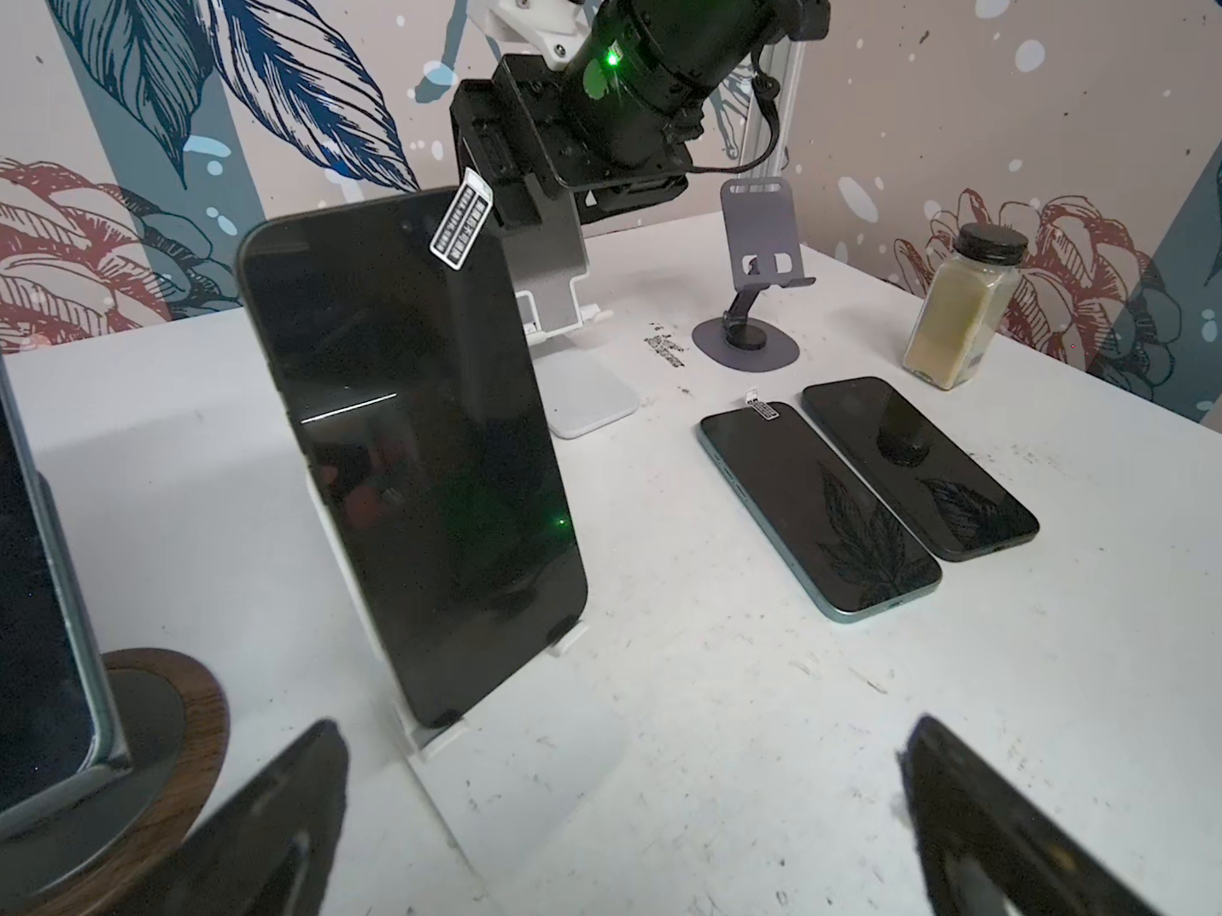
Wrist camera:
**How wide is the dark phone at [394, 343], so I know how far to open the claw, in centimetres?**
7.0

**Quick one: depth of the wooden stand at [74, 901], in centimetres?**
16.9

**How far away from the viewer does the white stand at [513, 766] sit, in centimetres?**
20.7

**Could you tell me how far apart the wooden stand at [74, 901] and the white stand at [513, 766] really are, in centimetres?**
12.9

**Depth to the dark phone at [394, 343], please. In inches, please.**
6.3

